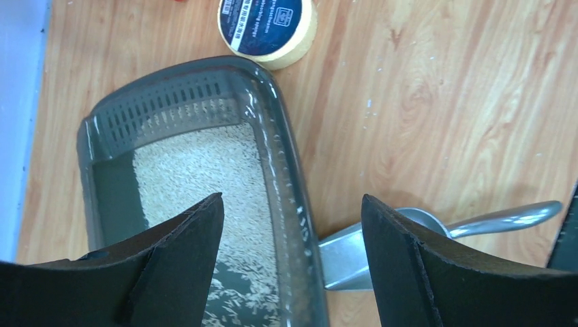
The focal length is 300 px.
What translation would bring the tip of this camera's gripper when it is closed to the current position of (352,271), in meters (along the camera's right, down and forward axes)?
(0.063, 0.095, 0.165)

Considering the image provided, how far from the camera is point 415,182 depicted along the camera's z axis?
1.053 feet

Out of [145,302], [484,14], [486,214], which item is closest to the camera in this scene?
[145,302]

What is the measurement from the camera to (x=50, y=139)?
45.8 centimetres

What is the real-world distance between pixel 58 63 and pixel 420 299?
0.573 m

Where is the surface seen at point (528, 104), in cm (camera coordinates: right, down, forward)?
(23.2, -6.2, 28.9)

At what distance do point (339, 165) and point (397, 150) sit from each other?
0.215 feet

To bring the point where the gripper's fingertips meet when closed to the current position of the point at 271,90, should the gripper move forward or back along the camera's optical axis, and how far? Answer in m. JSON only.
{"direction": "forward", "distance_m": 0.137}

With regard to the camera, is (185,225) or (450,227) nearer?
(185,225)

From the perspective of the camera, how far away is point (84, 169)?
1.093ft

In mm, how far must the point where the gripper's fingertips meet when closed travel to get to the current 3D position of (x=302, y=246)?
149

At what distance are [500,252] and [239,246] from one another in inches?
11.54

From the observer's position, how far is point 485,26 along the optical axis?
0.968 ft

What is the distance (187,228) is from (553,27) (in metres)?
0.372

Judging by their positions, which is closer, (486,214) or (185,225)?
(185,225)

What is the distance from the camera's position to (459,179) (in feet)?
1.015

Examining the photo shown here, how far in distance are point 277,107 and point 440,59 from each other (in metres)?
0.181

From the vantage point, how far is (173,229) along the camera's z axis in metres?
0.094

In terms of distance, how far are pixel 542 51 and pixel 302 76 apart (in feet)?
0.790

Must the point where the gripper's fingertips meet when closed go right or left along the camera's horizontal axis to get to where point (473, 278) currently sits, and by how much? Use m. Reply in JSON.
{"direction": "right", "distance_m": 0.038}

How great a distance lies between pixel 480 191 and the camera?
304 mm

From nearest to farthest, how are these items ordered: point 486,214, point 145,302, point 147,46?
point 145,302, point 486,214, point 147,46

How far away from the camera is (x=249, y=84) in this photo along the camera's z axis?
0.921 ft

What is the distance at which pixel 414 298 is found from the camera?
0.274 ft

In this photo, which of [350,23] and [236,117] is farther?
[350,23]

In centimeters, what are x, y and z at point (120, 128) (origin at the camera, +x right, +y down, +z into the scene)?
(-19.7, -4.3, 33.2)

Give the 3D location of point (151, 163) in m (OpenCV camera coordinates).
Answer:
(-0.194, -0.004, 0.400)
